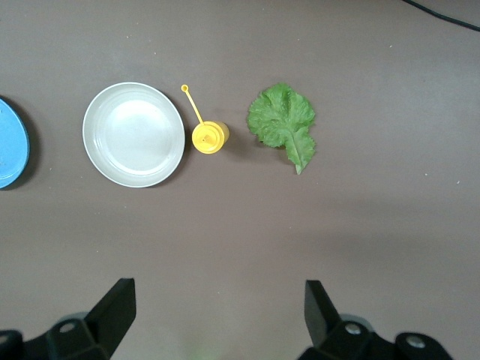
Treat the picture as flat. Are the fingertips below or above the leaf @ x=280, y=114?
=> The fingertips appear below the leaf @ x=280, y=114 in the picture.
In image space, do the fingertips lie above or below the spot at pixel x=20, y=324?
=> In the photo, the fingertips are above the spot at pixel x=20, y=324.
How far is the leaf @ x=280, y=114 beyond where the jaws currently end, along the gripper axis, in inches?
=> I'd say 15.4 inches.
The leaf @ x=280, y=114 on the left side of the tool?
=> no
